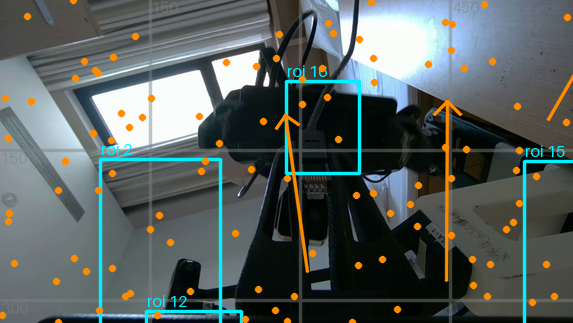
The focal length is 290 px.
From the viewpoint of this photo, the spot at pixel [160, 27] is 2.24 m away.
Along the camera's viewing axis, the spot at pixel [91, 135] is 2.53 m out.
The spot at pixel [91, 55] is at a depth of 2.24 m.
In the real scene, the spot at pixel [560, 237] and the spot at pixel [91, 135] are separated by 3.00 m, point to point.
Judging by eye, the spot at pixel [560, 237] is 0.28 m from the camera.
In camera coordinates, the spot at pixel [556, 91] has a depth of 0.37 m.
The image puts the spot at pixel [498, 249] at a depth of 0.27 m.
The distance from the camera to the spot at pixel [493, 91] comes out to 0.47 m.
